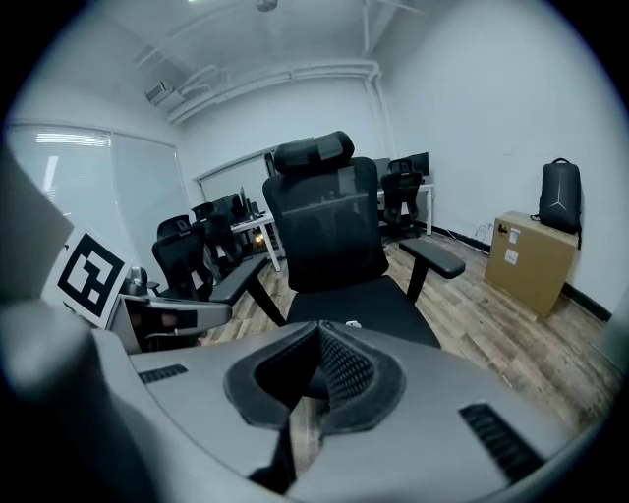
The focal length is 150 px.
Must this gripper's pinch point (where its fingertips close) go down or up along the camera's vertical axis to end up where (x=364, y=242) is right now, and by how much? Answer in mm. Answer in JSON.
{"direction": "up", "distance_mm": 85}

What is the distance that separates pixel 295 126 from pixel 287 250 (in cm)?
227.3

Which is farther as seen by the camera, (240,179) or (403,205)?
(240,179)

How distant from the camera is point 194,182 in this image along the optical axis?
195.3 centimetres

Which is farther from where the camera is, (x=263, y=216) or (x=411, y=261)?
(x=263, y=216)

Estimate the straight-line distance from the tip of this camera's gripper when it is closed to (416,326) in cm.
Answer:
42.5

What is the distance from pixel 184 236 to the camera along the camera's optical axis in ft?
2.92

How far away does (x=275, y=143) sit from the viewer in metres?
1.94

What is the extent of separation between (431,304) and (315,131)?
2593mm

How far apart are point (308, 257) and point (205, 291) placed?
1.14 metres

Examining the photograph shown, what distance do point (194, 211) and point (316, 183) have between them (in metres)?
1.57

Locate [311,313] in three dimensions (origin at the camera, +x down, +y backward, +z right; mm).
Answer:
(245, -542, -26)

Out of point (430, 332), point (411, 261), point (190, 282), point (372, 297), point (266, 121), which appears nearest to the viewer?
point (430, 332)

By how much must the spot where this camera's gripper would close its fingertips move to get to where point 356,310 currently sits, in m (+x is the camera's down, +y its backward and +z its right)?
(0.165, -0.394, 0.143)

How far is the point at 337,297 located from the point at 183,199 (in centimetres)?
254.5

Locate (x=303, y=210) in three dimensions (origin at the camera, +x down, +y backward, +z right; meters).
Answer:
(-0.164, -0.609, -0.062)

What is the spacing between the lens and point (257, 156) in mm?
2064

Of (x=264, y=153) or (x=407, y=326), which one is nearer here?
(x=407, y=326)

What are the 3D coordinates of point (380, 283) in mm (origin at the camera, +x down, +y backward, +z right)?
(142, -595, 265)

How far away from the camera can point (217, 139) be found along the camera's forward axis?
1.77 m

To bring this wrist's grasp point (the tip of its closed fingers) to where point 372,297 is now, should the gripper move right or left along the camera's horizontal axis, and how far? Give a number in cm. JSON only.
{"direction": "right", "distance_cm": 21.7}

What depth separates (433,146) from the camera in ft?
4.39

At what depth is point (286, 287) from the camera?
1584 mm

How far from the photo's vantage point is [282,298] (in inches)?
55.45

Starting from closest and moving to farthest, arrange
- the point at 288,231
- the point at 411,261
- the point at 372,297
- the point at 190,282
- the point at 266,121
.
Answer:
the point at 372,297, the point at 288,231, the point at 190,282, the point at 411,261, the point at 266,121

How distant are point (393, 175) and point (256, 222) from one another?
1.64 m

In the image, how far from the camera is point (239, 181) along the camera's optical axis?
2146 mm
